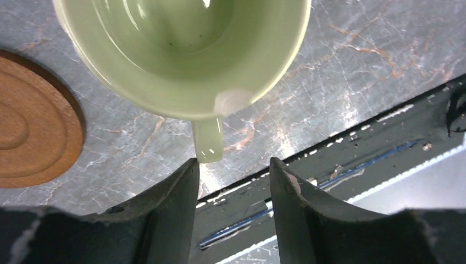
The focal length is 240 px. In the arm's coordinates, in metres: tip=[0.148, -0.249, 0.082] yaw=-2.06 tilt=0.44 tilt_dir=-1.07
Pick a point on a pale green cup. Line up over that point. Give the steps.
Pale green cup: at (191, 56)
Going straight down, the gripper lands at: (213, 113)
Gap right in the picture: about -0.016 m
Gap up in the picture: about 0.054 m
Picture right, in the arm's axes = (cos(yaw), sin(yaw)) = (cos(-2.06), sin(-2.06)) = (-0.470, -0.883)
Picture up, in the arm's axes = (-sin(yaw), cos(yaw)) = (0.883, -0.470)
Move = gap right * picture right + gap up * picture up = -0.016 * (-0.470, -0.883) + 0.054 * (0.883, -0.470) = (0.055, -0.011) m
Target = tip + move = (0.148, -0.249) + (0.055, -0.011) = (0.203, -0.260) m
Distance to move = sqrt(0.055^2 + (-0.011)^2) = 0.056 m
Lined up already (within 0.02 m)? 0.056 >= 0.02, so no
